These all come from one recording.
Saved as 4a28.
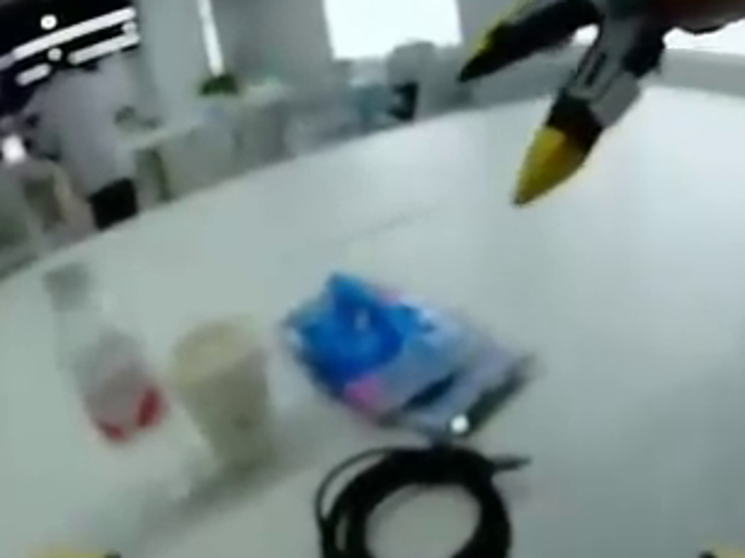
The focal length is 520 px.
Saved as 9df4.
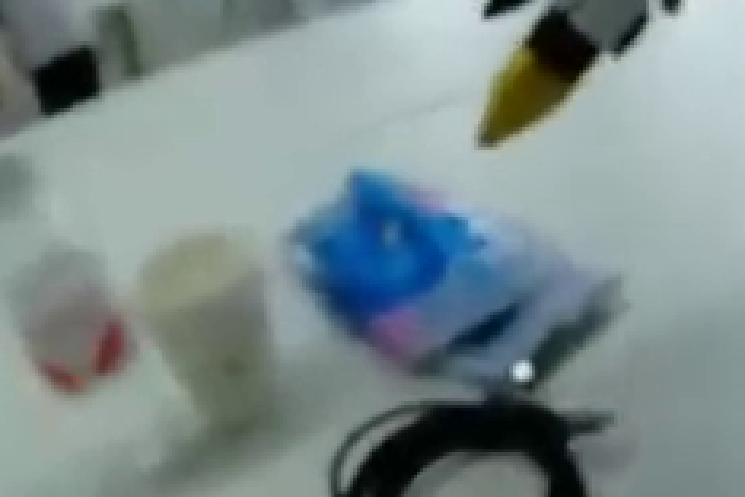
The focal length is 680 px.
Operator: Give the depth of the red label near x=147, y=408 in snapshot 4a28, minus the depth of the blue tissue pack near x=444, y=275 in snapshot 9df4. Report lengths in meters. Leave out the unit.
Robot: -0.073
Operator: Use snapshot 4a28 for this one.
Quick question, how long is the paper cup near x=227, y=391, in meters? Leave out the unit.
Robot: 0.100
